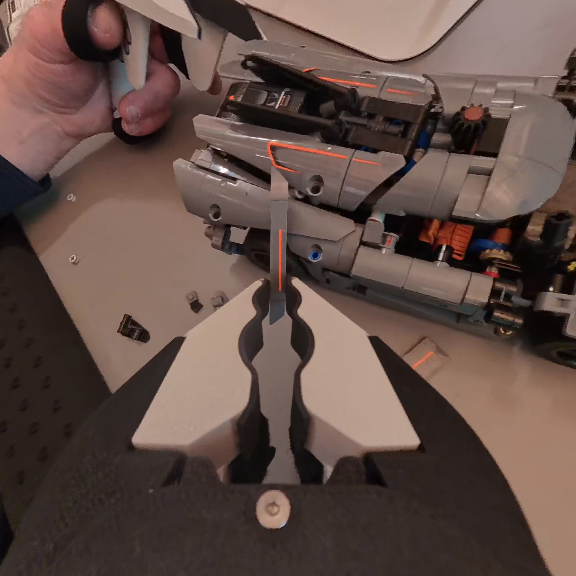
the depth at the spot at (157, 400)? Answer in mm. It's 69mm away.
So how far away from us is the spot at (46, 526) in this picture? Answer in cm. The camera is 4.6cm from the spot at (46, 526).
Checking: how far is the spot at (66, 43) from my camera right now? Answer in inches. Roughly 7.9in.
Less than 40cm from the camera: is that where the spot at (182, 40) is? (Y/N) Y.
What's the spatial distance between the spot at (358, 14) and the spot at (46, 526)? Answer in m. Straight line: 0.358m.
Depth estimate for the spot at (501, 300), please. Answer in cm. About 12.2cm from the camera.
